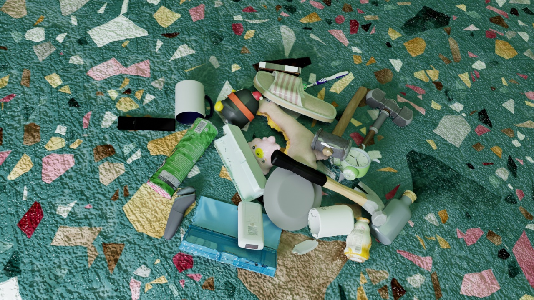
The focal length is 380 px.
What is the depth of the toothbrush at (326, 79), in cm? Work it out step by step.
Opposite edges: (303, 87), (348, 72)
True span across the line of sight ≈ 14.6 cm
Span in pixels = √((348 − 303)² + (87 − 72)²) = 47 px
Distance = focal length × true span / span in pixels = 380 × 14.6 / 47 = 118.0 cm
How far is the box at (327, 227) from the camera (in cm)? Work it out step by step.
Opposite edges: (292, 249), (354, 221)
True span across the line of sight ≈ 17.0 cm
Span in pixels = √((354 − 292)² + (249 − 221)²) = 68 px
Distance = focal length × true span / span in pixels = 380 × 17.0 / 68 = 95.0 cm
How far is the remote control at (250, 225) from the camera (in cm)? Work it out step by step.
Opposite edges: (250, 201), (250, 249)
True span across the line of sight ≈ 11.6 cm
Span in pixels = 249 − 201 = 48 px
Distance = focal length × true span / span in pixels = 380 × 11.6 / 48 = 91.8 cm
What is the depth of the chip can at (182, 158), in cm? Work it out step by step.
Opposite edges: (209, 120), (157, 192)
True span across the line of sight ≈ 22.9 cm
Span in pixels = √((209 − 157)² + (192 − 120)²) = 89 px
Distance = focal length × true span / span in pixels = 380 × 22.9 / 89 = 97.8 cm
